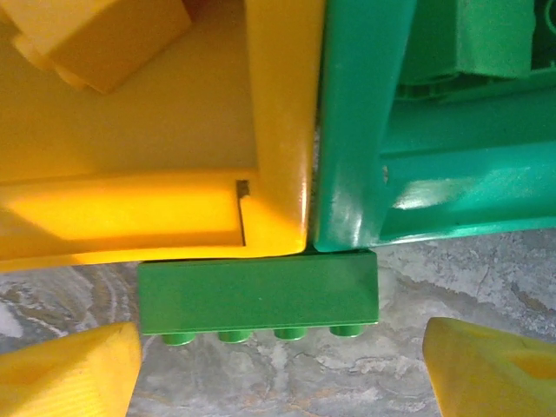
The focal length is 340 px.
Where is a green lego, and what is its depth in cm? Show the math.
Pixel: (259, 294)
Endpoints: (138, 306), (378, 290)
Size in the image = √((378 − 138)² + (306 − 290)²) = 241 px
True size ≈ 6.3 cm
Depth = focal length × true size / size in the image = 340 × 6.3 / 241 = 8.9 cm
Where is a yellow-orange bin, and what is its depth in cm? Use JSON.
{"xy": [278, 130], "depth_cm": 5.6}
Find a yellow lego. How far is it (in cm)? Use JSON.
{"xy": [104, 39], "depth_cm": 9.1}
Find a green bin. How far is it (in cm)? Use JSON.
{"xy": [356, 130], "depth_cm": 5.6}
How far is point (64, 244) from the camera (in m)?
0.081
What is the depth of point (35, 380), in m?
0.064
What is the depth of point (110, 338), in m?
0.080
